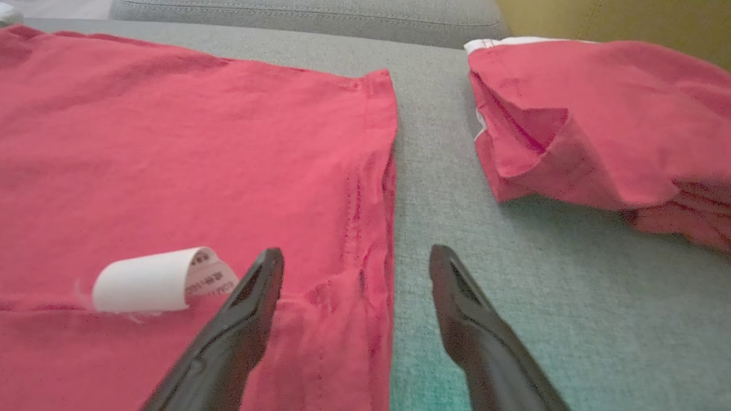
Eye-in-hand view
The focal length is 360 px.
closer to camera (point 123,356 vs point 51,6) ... point 123,356
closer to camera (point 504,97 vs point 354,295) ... point 354,295
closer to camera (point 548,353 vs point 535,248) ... point 548,353
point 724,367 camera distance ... 12.3 cm
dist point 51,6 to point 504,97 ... 176.1 cm
